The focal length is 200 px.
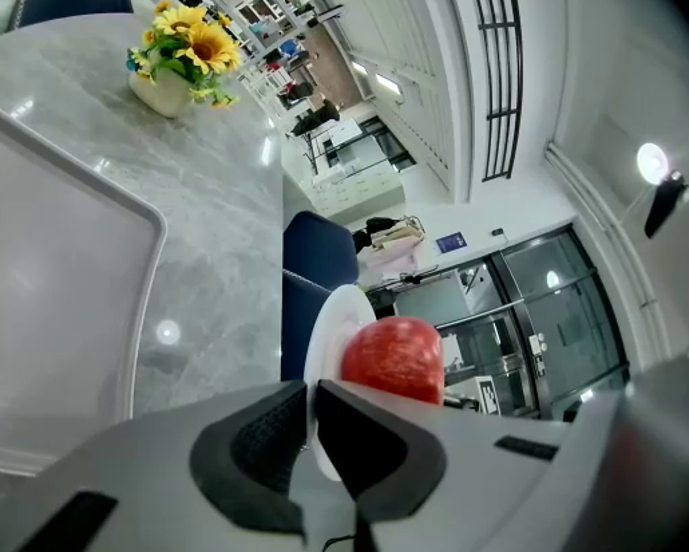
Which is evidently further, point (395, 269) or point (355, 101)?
point (355, 101)

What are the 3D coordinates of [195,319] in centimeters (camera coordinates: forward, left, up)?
(20.5, 18.1, -5.3)

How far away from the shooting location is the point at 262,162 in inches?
20.26

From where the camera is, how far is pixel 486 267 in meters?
3.202

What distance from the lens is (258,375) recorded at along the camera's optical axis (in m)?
0.273

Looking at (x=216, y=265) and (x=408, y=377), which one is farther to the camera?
(x=216, y=265)

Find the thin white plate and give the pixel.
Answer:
(332, 322)

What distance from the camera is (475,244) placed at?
312.4 cm

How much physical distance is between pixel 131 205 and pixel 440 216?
3.995m

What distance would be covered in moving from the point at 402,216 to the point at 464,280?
157.8 centimetres

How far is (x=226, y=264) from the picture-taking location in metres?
0.284

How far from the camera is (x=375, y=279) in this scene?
3337mm

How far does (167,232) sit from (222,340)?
163 millimetres

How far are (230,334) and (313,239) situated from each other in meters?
0.551

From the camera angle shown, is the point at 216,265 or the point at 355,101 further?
the point at 355,101

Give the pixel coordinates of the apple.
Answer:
(396, 358)

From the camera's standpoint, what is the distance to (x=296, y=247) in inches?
28.62

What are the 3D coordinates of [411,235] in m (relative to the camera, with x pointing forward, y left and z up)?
(3.096, -1.035, 0.627)

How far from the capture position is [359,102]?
4.982 metres
